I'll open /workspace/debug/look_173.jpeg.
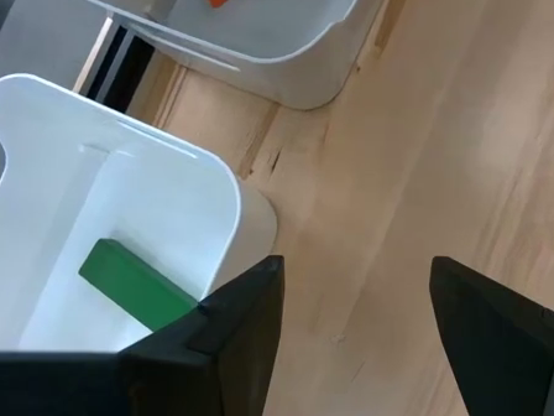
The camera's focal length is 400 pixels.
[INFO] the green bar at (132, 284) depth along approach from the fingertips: 10.1 cm
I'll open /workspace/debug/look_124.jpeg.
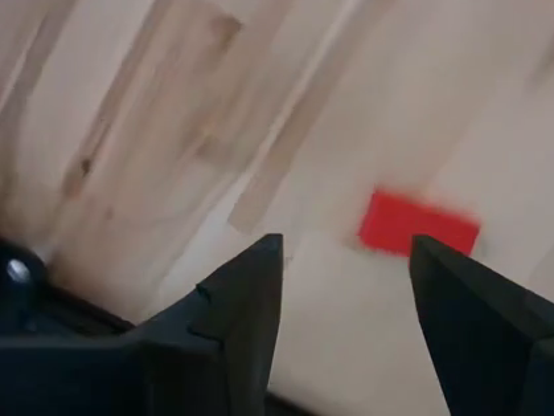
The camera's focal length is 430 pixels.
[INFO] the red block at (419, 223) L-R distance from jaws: 4.9 cm to the right
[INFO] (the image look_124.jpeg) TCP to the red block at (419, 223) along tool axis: 12.4 cm
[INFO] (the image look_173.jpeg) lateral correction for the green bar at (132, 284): 12.1 cm to the left
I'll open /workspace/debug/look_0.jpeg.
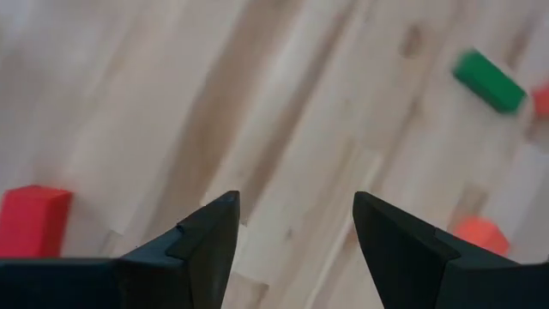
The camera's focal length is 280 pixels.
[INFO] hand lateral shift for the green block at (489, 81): 19.1 cm to the right
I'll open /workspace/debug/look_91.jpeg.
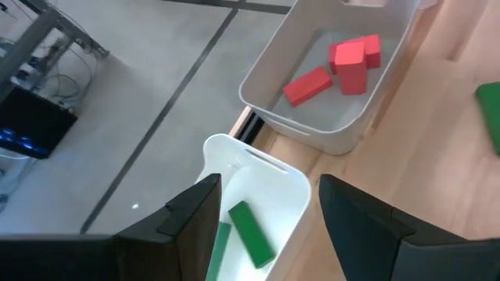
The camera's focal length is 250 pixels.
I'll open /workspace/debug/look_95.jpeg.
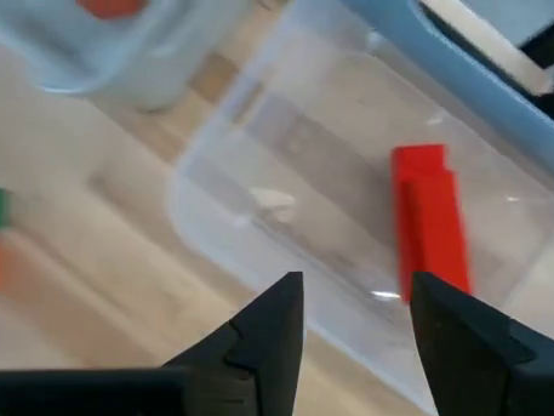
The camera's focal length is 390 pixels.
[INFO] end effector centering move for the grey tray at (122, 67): 9.1 cm to the left; 5.8 cm up
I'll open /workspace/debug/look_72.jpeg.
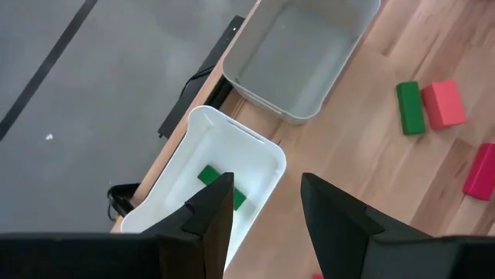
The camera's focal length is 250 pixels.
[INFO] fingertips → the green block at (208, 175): 26.8 cm
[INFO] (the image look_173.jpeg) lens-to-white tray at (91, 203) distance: 24.8 cm
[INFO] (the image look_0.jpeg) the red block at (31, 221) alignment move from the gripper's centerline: 17.1 cm to the left; 4.6 cm down
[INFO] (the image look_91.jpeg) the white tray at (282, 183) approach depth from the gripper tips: 17.8 cm
